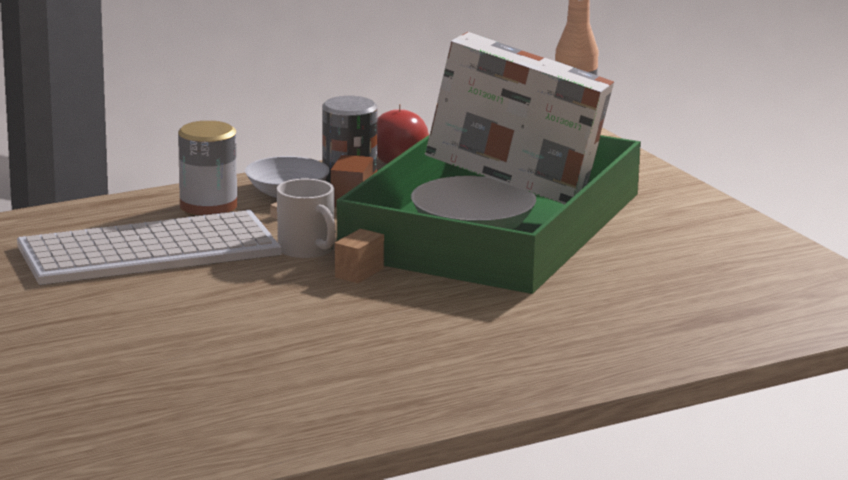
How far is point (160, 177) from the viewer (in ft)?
16.947

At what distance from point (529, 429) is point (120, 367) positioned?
1.500 ft

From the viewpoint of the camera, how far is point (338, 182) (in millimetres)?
2877

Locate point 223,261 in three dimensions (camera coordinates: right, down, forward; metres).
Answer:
(-0.245, 0.026, 2.705)

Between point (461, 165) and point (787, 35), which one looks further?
point (787, 35)

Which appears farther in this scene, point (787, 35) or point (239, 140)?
point (787, 35)

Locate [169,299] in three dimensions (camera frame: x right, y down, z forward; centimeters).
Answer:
(-29.8, 7.0, 260.0)

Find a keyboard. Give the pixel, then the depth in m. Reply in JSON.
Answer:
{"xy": [146, 247], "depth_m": 2.712}

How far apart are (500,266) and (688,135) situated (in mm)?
2946

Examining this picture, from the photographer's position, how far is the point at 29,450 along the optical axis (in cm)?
223.7

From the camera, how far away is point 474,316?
8.430ft

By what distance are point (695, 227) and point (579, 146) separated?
199 mm

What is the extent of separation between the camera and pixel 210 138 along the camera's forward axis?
2.806 meters

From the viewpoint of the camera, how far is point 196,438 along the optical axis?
7.441 feet

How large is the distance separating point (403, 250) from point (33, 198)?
1871 millimetres

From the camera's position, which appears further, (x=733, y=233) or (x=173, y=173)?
(x=173, y=173)

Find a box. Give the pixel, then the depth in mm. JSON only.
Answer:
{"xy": [518, 117], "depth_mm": 2793}

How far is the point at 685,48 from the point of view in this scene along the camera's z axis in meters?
6.214

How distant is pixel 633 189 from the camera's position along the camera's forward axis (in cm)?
293.4
